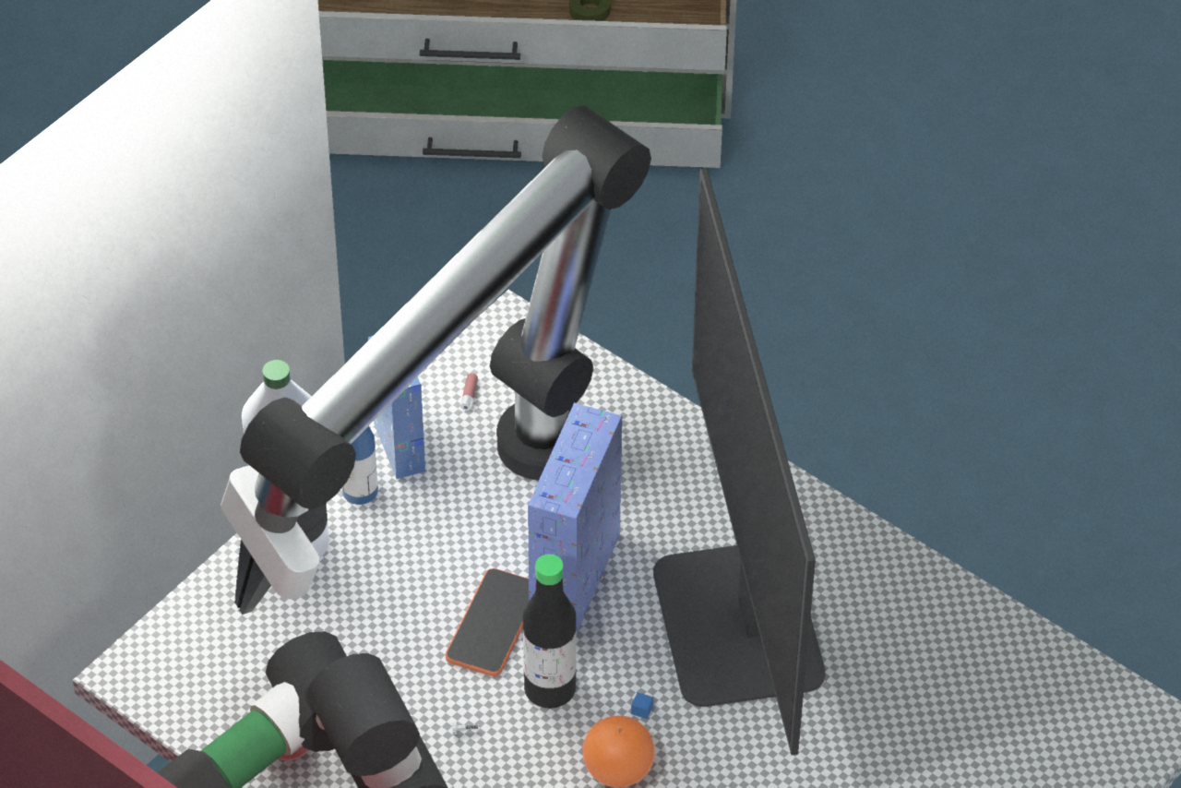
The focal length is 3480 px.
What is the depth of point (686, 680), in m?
4.014
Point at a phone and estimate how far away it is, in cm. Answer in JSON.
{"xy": [490, 624], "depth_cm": 406.6}
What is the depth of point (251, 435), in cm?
369.9
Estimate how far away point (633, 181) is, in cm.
395.9
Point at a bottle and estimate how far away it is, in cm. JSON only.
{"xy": [549, 638], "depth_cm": 389.7}
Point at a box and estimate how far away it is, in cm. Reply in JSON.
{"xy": [578, 504], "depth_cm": 391.0}
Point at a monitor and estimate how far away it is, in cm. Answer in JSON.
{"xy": [769, 567], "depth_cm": 376.9}
